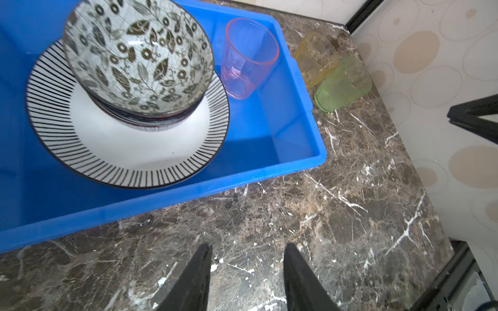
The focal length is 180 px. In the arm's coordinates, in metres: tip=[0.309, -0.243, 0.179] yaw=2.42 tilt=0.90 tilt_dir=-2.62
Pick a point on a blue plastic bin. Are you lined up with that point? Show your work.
Blue plastic bin: pixel (52, 203)
Spot straight below the gripper: (198, 240)
Offset right in the image ≈ -0.162 m
Offset up in the image ≈ 0.039 m
Image right, in the arm's axes = (cos(yaw), sin(yaw)) = (cos(2.42), sin(2.42)) = (-0.751, 0.661)
Image up, in the arm's axes = (-sin(yaw), cos(yaw)) = (-0.661, -0.751)
Move = offset right × image right + offset up × image up = -0.162 × (-0.751, 0.661) + 0.039 × (-0.661, -0.751) = (0.096, -0.136) m
New position = tip + move = (0.309, -0.243) + (0.096, -0.136) = (0.405, -0.379) m
Length of the move = √(0.096² + (-0.136)²) = 0.166 m
Lined up (within 0.02 m)? 0.166 ≥ 0.02, so no
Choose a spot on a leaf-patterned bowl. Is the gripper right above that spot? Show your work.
Leaf-patterned bowl: pixel (139, 50)
Spot straight below the gripper: (198, 240)
Offset right in the image ≈ -0.095 m
Offset up in the image ≈ 0.185 m
Image right, in the arm's axes = (cos(yaw), sin(yaw)) = (cos(2.42), sin(2.42)) = (-0.751, 0.661)
Image up, in the arm's axes = (-sin(yaw), cos(yaw)) = (-0.661, -0.751)
Move = offset right × image right + offset up × image up = -0.095 × (-0.751, 0.661) + 0.185 × (-0.661, -0.751) = (-0.051, -0.202) m
New position = tip + move = (0.309, -0.243) + (-0.051, -0.202) = (0.258, -0.445) m
Length of the move = √((-0.051)² + (-0.202)²) = 0.208 m
Lined up (within 0.02 m)? 0.208 ≥ 0.02, so no
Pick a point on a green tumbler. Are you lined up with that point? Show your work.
Green tumbler: pixel (346, 83)
Spot straight below the gripper: (198, 240)
Offset right in the image ≈ 0.245 m
Offset up in the image ≈ 0.257 m
Image right, in the arm's axes = (cos(yaw), sin(yaw)) = (cos(2.42), sin(2.42)) = (-0.751, 0.661)
Image up, in the arm's axes = (-sin(yaw), cos(yaw)) = (-0.661, -0.751)
Move = offset right × image right + offset up × image up = 0.245 × (-0.751, 0.661) + 0.257 × (-0.661, -0.751) = (-0.354, -0.031) m
New position = tip + move = (0.309, -0.243) + (-0.354, -0.031) = (-0.045, -0.274) m
Length of the move = √((-0.354)² + (-0.031)²) = 0.355 m
Lined up (within 0.02 m)? 0.355 ≥ 0.02, so no
